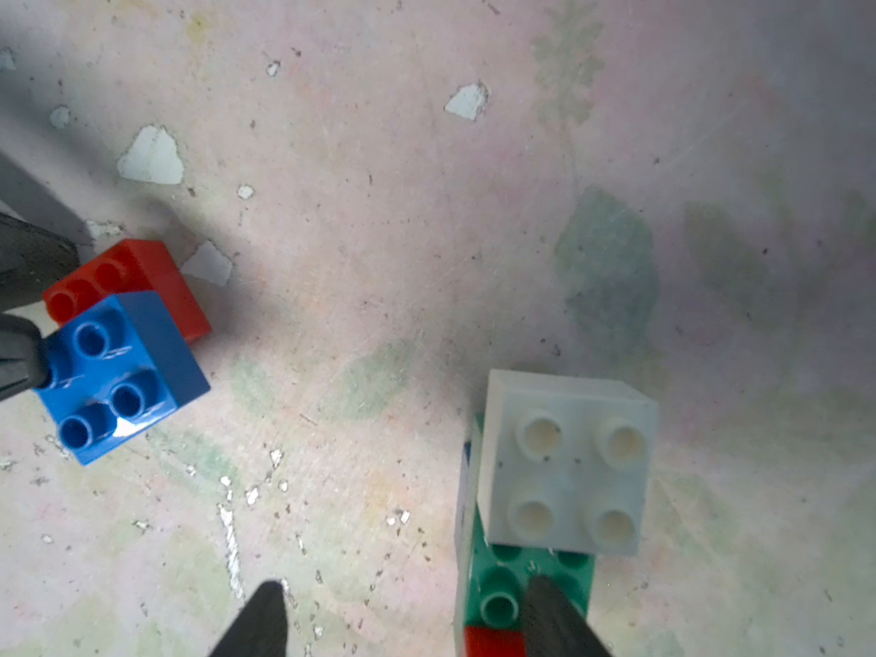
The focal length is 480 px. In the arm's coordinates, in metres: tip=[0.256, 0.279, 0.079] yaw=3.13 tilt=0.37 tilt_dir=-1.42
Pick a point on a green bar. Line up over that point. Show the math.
Green bar: pixel (498, 581)
Spot straight below the gripper: (409, 462)
Error right in the picture ≈ 0.024 m
Error up in the picture ≈ -0.012 m
Picture right, in the arm's axes = (cos(yaw), sin(yaw)) = (cos(3.13), sin(3.13)) = (-1.000, 0.012)
Picture up, in the arm's axes = (-sin(yaw), cos(yaw)) = (-0.012, -1.000)
Move = error right · picture right + error up · picture up = 0.024 · (-1.000, 0.012) + (-0.012) · (-0.012, -1.000) = (-0.024, 0.012) m
Goal = tip + move = (0.256, 0.279) + (-0.024, 0.012) = (0.232, 0.291) m
Length of the move = √((-0.024)² + 0.012²) = 0.027 m
Lined up before the move (within 0.02 m)? 0.027 ≥ 0.02, so no
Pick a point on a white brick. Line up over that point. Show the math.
White brick: pixel (569, 466)
Spot straight below the gripper: (409, 462)
Error right in the picture ≈ 0.035 m
Error up in the picture ≈ 0.023 m
Picture right, in the arm's axes = (cos(yaw), sin(yaw)) = (cos(3.13), sin(3.13)) = (-1.000, 0.012)
Picture up, in the arm's axes = (-sin(yaw), cos(yaw)) = (-0.012, -1.000)
Move = error right · picture right + error up · picture up = 0.035 · (-1.000, 0.012) + 0.023 · (-0.012, -1.000) = (-0.035, -0.023) m
Goal = tip + move = (0.256, 0.279) + (-0.035, -0.023) = (0.221, 0.256) m
Length of the move = √((-0.035)² + (-0.023)²) = 0.042 m
Lined up before the move (within 0.02 m)? 0.042 ≥ 0.02, so no
